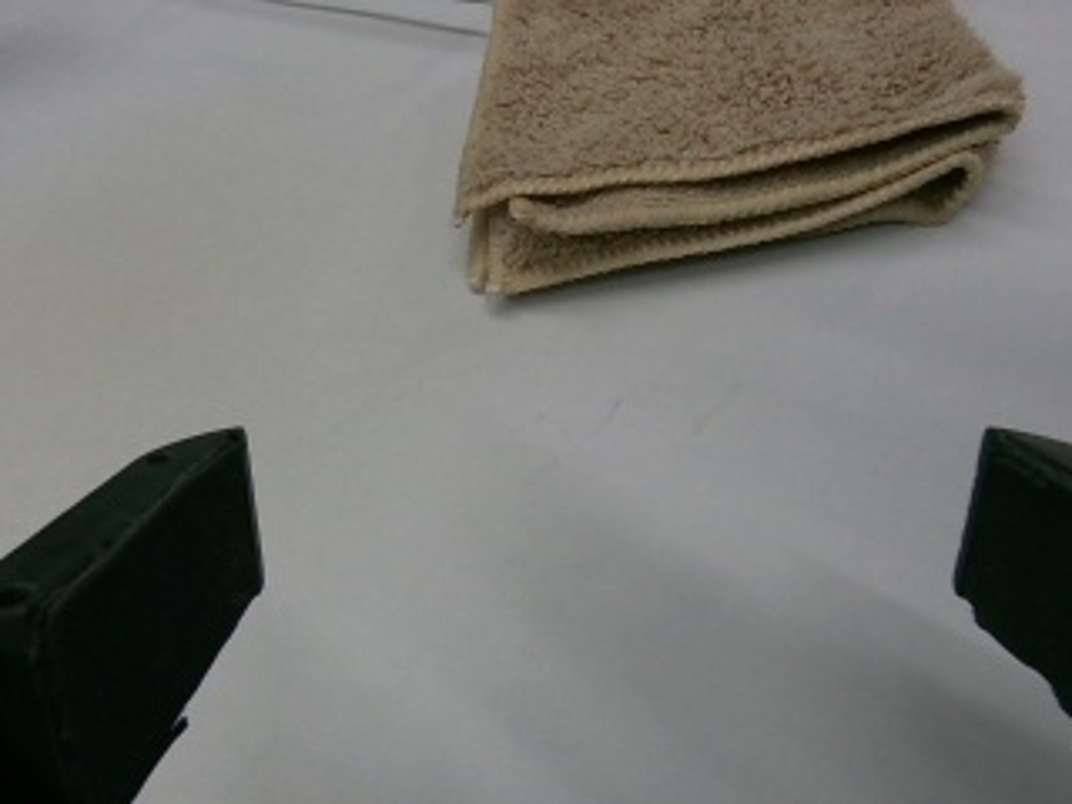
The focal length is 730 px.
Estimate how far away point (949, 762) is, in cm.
10.4
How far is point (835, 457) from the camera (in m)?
0.138
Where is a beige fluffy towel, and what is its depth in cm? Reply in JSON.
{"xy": [695, 125], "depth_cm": 17.9}
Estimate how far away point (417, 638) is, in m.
0.138
